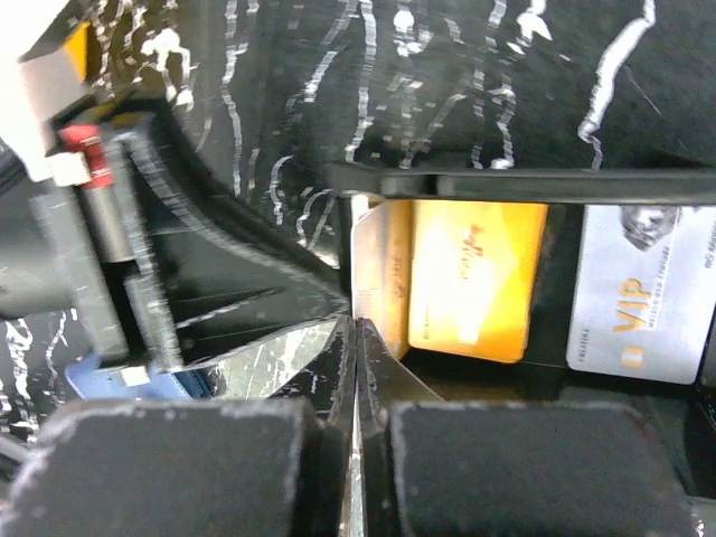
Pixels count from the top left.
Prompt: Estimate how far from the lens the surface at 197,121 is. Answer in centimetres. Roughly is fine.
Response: 25 cm.

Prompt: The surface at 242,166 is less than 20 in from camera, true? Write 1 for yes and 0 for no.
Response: 1

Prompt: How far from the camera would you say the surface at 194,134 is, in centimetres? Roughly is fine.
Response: 25 cm.

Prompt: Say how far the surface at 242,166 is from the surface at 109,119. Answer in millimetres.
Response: 112 mm.

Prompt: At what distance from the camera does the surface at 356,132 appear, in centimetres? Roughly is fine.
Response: 22 cm.

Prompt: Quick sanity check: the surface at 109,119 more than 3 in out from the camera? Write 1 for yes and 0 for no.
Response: 1

